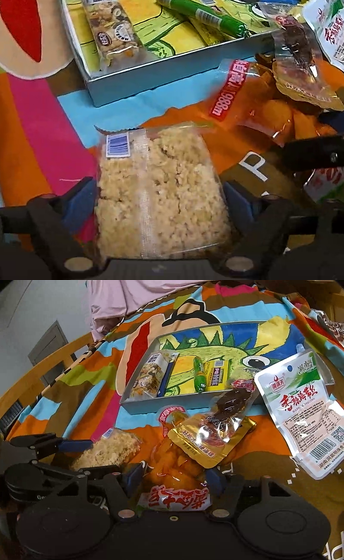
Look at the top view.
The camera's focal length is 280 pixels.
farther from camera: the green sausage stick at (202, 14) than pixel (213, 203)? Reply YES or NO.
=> YES
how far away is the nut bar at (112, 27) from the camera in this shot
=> About 22.6 centimetres
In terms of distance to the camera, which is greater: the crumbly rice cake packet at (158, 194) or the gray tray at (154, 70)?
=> The gray tray
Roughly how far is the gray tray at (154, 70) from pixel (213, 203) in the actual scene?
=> About 12.6 centimetres
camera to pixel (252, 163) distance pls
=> About 17.6 centimetres
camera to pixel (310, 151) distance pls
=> About 14.0 centimetres
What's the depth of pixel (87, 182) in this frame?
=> About 13.3 centimetres
